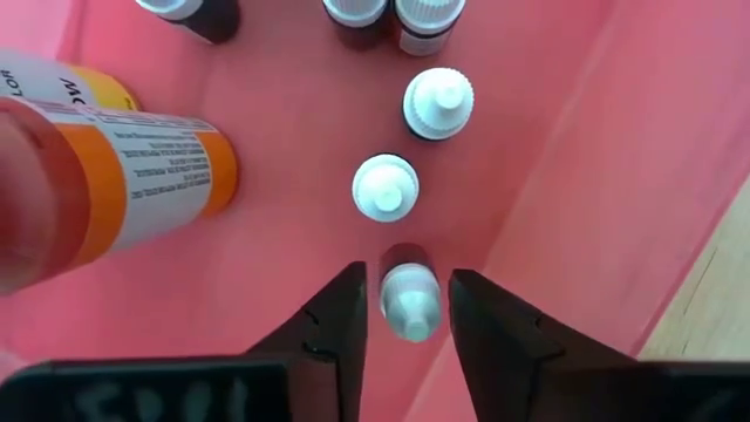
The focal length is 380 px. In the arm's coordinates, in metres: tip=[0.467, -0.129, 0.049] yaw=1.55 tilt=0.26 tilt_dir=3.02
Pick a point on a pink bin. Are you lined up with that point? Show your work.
Pink bin: pixel (590, 174)
Where the gripper would land: (413, 281)
Gap right in the image ≈ 0.066 m
Gap up in the image ≈ 0.031 m
Image right, in the arm's axes = (cos(yaw), sin(yaw)) = (cos(1.55), sin(1.55)) = (0.021, 1.000)
Image up, in the arm's axes = (-sin(yaw), cos(yaw)) = (-1.000, 0.021)
Move = gap right × image right + gap up × image up = 0.066 × (0.021, 1.000) + 0.031 × (-1.000, 0.021) = (-0.030, 0.067) m
Goal = tip + move = (0.467, -0.129) + (-0.030, 0.067) = (0.437, -0.062) m
Distance to move = √((-0.030)² + 0.067²) = 0.073 m
Lined up (within 0.02 m)? 0.073 ≥ 0.02, so no
